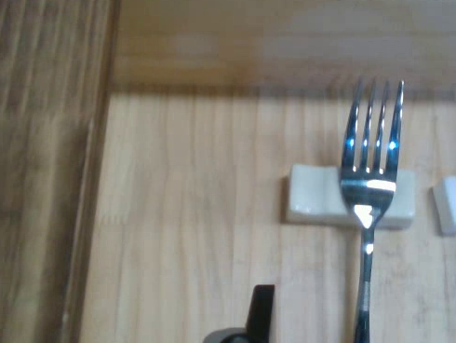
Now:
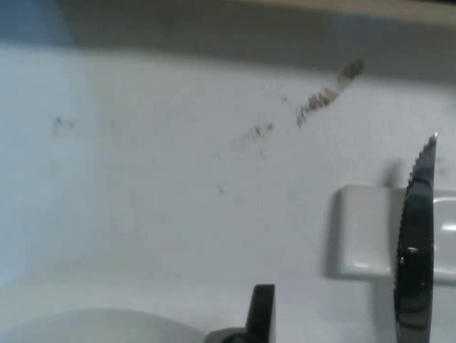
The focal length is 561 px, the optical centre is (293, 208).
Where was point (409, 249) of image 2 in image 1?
out of view
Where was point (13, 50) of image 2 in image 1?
out of view
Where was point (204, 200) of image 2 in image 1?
out of view
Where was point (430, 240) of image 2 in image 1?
out of view
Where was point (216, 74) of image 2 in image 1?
out of view
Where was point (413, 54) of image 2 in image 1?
out of view
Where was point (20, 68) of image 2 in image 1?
out of view
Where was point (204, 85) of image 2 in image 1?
out of view
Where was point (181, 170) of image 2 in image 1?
out of view
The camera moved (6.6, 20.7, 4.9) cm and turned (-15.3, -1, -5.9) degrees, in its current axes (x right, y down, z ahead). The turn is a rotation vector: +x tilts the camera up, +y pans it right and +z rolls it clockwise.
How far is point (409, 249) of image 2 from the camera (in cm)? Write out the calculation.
Same point in image 1: out of view, so can't triangulate
Depth ≈ 24.1 cm
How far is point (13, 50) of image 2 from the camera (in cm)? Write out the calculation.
Same point in image 1: out of view, so can't triangulate
Depth ≈ 26.5 cm
